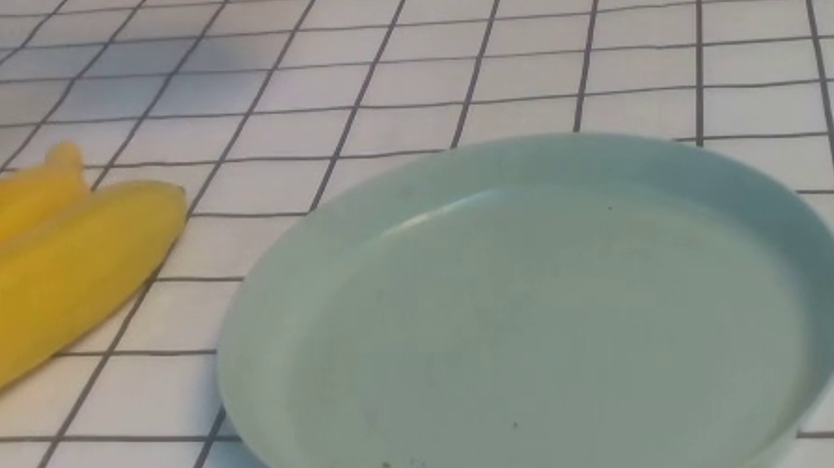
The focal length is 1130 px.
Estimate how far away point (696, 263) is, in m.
0.373
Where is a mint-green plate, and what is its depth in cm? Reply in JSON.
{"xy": [530, 347], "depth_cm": 35.1}
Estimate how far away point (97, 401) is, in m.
0.362
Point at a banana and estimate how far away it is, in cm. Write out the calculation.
Location: (49, 284)
Edge pixels: (18, 237), (79, 335)
Apparent size = sqrt((79 - 18)**2 + (335 - 237)**2) = 115 px
Actual size ~ 3.6 cm
Depth = focal length * actual size / apparent size = 1130 * 3.6 / 115 = 35.4 cm
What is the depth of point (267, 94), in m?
0.508
